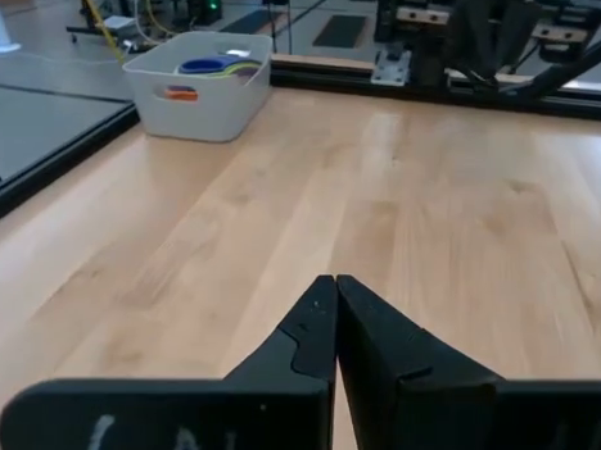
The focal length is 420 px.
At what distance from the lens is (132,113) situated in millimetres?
537

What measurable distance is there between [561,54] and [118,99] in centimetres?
308.1

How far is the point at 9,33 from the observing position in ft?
14.053

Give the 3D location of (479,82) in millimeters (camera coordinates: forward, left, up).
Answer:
(615, -263, 210)

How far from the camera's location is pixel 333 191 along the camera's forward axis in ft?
1.372

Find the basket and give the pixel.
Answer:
[200,82]

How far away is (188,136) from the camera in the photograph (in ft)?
1.641

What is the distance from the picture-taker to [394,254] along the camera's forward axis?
34.3 centimetres

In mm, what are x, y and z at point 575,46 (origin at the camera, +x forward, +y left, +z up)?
(389, -257, 166)

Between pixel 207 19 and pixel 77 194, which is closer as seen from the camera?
pixel 77 194

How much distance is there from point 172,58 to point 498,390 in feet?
2.048

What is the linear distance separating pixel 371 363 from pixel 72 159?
0.470 m

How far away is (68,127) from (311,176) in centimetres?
264.9

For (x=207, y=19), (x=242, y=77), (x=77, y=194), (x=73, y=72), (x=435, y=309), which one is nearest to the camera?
(x=435, y=309)

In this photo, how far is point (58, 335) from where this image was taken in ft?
0.883

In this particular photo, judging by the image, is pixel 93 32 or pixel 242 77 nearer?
pixel 242 77

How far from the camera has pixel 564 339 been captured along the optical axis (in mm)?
276

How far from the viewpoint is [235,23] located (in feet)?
14.185
